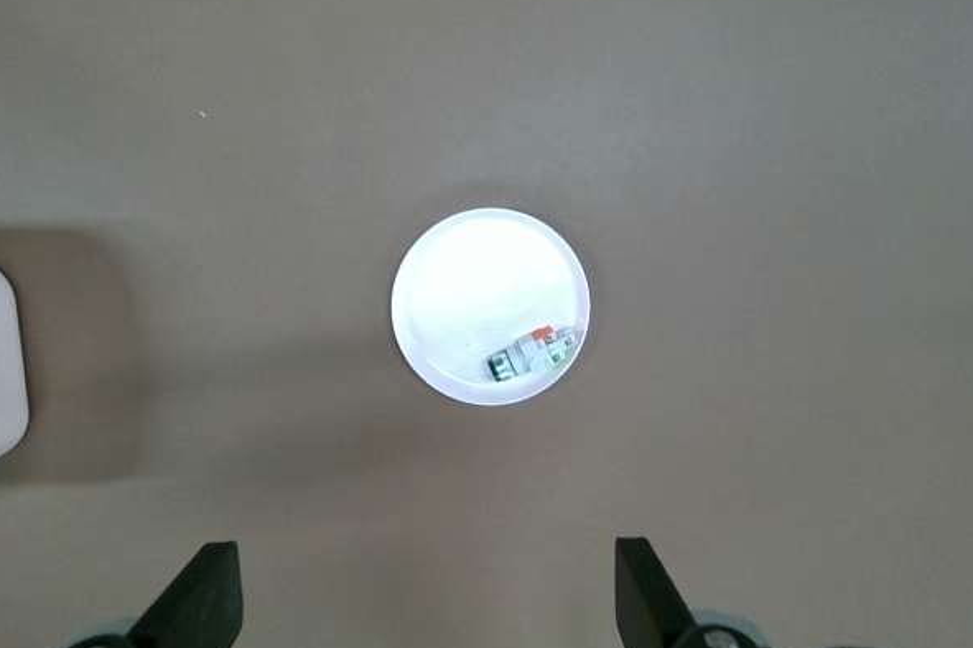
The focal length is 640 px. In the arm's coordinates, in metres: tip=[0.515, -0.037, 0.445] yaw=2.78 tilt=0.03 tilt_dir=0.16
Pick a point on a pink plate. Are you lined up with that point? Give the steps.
Pink plate: pixel (466, 293)
Where the gripper would land: (467, 320)
Gap right in the picture ≈ 0.000 m
Gap up in the picture ≈ 0.026 m
Picture right, in the arm's axes = (cos(yaw), sin(yaw)) = (cos(2.78), sin(2.78)) = (-0.935, 0.354)
Picture up, in the arm's axes = (-sin(yaw), cos(yaw)) = (-0.354, -0.935)
Move = gap right × picture right + gap up × picture up = 0.000 × (-0.935, 0.354) + 0.026 × (-0.354, -0.935) = (-0.009, -0.024) m
Goal = tip + move = (0.515, -0.037) + (-0.009, -0.024) = (0.506, -0.061) m
Length of the move = √((-0.009)² + (-0.024)²) = 0.026 m
Lined up (within 0.02 m)? 0.026 ≥ 0.02, so no
